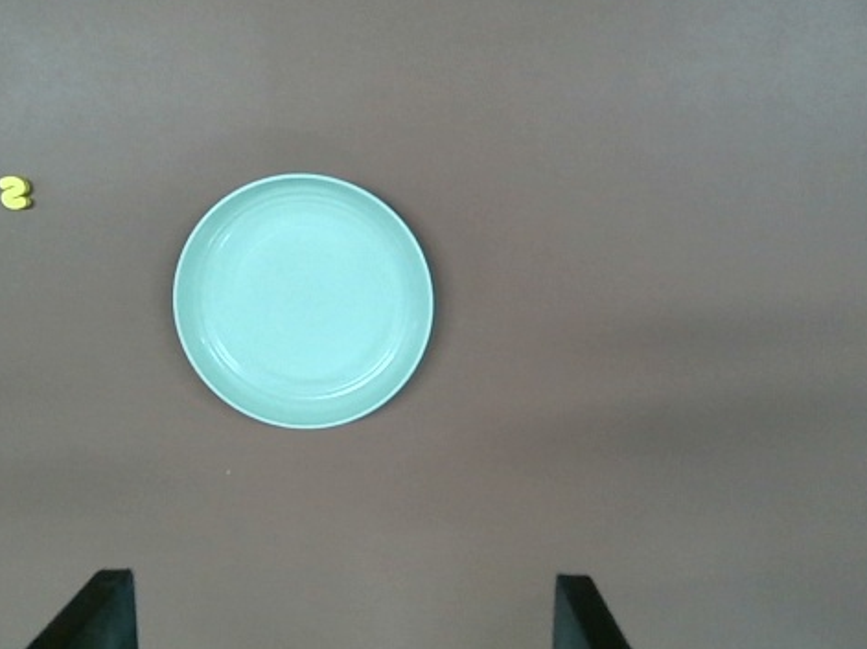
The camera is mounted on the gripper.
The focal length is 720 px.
**If the end effector travels 6 inches straight along where it's pointed, does it stop short of the blue plate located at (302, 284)? (yes/no)**
Yes

**In the wrist image, what vertical offset does the blue plate have from the end effector's pointing axis? (Unit: inches) A rough figure will do.**
Up: 2 inches

**Relative to the gripper, is the blue plate on the left? (yes/no)**
Yes

